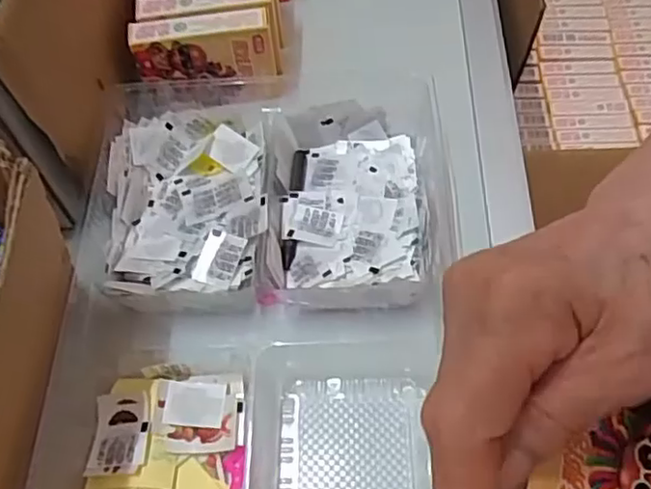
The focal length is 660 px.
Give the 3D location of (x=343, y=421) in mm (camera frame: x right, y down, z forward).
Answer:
(10, 96, 361)

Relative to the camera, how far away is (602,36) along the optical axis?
0.829 meters

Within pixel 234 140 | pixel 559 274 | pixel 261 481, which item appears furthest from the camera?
pixel 234 140

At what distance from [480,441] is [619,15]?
81.0 centimetres

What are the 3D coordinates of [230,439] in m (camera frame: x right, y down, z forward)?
(-0.050, 0.103, 0.349)

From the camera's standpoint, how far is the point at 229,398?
0.358 m

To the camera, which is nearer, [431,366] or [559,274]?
[559,274]

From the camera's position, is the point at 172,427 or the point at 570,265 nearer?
the point at 570,265

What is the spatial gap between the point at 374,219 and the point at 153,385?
0.160 m

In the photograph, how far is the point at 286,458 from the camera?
0.352 m

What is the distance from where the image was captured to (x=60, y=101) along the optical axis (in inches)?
14.72

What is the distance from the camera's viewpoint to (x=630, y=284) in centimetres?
19.6

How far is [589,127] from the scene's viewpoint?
76.7cm

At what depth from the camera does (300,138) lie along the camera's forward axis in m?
0.442

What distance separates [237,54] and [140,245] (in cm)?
14.4

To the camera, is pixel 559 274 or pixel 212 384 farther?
pixel 212 384

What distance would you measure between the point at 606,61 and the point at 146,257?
2.140 feet

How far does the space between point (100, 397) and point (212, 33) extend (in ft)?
0.768

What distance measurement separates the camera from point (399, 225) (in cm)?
39.7

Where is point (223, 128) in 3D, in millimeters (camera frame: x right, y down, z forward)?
(-66, -74, 427)

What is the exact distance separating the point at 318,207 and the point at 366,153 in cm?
5.1

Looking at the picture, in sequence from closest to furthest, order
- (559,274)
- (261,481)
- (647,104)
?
(559,274), (261,481), (647,104)

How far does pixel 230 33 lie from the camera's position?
427 mm
